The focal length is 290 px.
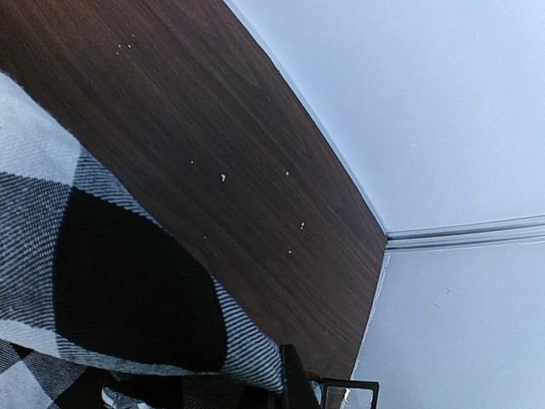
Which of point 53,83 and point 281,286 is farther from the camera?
point 281,286

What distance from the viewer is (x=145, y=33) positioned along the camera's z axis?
195mm

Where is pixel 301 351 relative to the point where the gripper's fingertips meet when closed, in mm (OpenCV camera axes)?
(25, 109, 198)

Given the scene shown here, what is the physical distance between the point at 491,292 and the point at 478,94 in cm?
30.9

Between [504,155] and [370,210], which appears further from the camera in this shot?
[370,210]

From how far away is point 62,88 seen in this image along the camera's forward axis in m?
0.146

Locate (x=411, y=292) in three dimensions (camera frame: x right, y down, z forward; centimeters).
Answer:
(24.2, 16.1, 46.2)

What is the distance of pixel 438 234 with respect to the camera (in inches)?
18.71

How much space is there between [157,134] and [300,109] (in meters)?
0.195

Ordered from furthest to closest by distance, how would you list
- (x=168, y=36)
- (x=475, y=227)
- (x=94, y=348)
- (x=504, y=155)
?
(x=475, y=227) → (x=504, y=155) → (x=168, y=36) → (x=94, y=348)

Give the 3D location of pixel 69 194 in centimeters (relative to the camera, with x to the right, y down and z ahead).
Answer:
(-4.4, -0.2, 5.0)

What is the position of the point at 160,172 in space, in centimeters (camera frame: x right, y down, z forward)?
(-8.5, -2.2, 20.0)

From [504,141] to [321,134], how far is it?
0.257 meters

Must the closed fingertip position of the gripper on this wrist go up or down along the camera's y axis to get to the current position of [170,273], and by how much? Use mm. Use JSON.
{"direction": "up", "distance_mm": 39}

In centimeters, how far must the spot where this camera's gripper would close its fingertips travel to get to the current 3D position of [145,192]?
14.9

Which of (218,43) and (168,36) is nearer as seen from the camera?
(168,36)

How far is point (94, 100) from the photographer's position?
0.164 meters

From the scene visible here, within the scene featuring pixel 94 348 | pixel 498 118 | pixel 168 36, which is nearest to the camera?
pixel 94 348

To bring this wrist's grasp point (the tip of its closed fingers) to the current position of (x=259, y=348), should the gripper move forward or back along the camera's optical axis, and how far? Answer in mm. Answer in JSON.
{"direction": "back", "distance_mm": 24}

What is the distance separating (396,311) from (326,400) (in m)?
0.226

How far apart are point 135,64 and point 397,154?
1.160ft

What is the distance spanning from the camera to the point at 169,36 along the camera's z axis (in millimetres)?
212

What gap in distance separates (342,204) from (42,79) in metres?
0.363

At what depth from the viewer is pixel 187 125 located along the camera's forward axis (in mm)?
222

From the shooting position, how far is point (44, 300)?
4.4 cm

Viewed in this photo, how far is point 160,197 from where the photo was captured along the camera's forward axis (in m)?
0.198

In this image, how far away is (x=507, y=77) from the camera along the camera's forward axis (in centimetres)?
23.7
